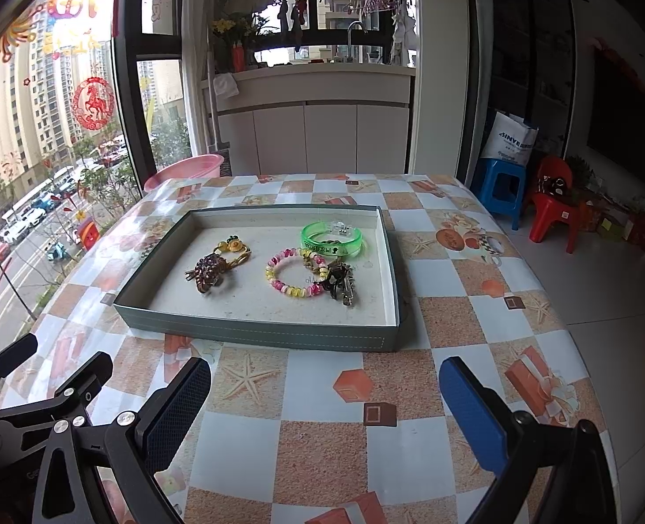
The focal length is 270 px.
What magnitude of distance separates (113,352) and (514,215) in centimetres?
196.1

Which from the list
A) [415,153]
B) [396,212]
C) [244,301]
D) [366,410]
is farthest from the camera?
[415,153]

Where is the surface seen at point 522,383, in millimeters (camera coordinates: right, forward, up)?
(184, 179, -107)

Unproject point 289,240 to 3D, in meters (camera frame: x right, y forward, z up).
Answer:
(-0.044, 0.362, 0.029)

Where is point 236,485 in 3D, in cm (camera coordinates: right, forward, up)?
(-6.1, 13.4, -15.4)

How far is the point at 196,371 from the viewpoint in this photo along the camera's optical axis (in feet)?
0.303

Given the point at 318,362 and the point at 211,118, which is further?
the point at 211,118

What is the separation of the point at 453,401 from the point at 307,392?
13.7cm

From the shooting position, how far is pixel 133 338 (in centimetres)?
23.6

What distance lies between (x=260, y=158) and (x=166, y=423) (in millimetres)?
1637

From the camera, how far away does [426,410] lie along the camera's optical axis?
0.178 meters

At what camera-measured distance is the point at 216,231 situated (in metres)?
0.394

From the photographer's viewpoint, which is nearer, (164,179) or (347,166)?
(164,179)

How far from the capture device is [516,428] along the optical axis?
0.175 ft

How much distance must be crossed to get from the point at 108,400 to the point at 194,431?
0.349ft

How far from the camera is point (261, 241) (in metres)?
0.361

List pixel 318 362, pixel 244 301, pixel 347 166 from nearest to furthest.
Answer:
pixel 318 362 → pixel 244 301 → pixel 347 166

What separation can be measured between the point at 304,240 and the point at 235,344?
0.491 ft

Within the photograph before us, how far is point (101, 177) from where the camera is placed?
82.6 cm

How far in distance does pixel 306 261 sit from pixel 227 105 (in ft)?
4.702

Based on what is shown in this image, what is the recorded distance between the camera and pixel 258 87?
1.237 meters

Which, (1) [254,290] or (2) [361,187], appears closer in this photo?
(1) [254,290]

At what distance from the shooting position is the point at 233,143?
1.449m
